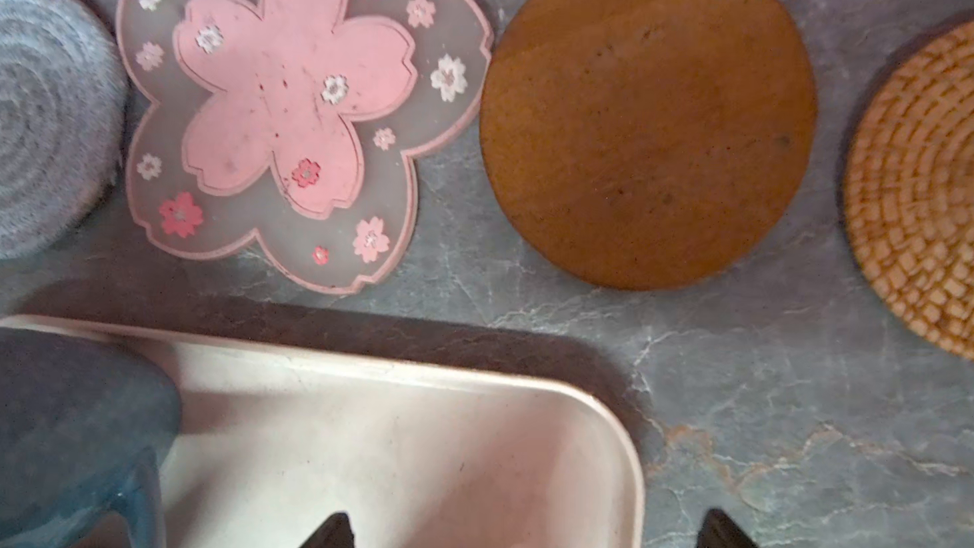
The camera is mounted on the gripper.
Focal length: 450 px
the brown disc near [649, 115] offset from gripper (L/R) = 0.042m right
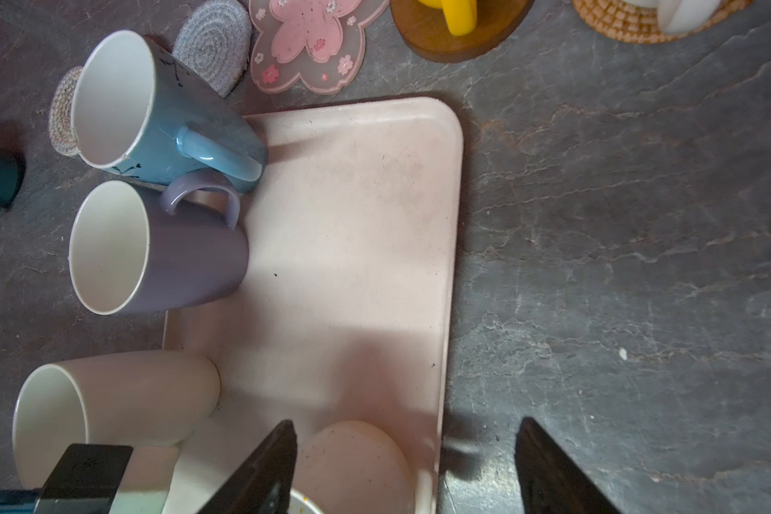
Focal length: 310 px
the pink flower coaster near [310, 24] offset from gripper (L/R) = 0.084m left
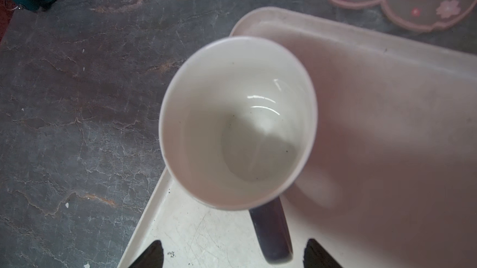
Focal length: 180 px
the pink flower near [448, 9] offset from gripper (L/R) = 0.174m right
